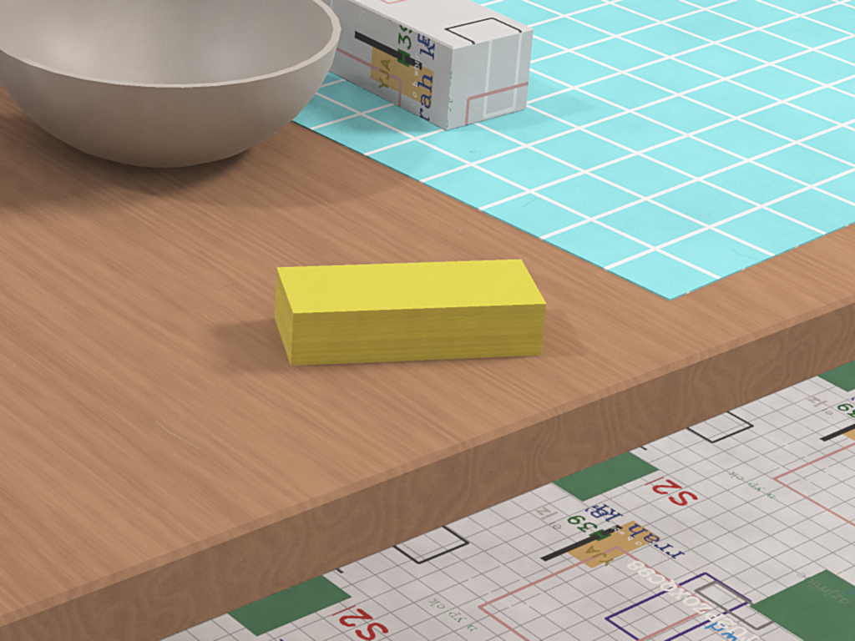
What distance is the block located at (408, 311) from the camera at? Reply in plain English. Roughly 78.7 centimetres from the viewpoint.
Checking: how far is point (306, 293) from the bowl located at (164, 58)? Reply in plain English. Close to 22.9 centimetres.
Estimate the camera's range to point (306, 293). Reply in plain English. The depth is 79.1 centimetres.
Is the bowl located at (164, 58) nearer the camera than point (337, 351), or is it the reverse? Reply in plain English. The closer one is point (337, 351).
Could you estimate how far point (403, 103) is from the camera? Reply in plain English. That's 98.8 centimetres.
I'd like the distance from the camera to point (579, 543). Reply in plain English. Maybe 189.3 centimetres.
